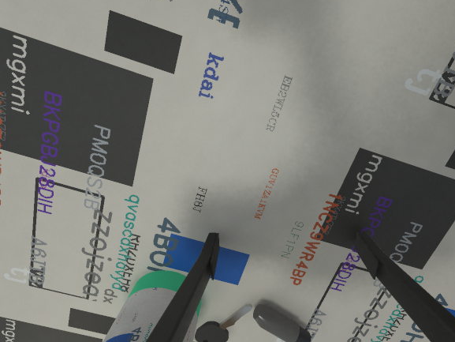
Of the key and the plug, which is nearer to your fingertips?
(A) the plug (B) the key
A

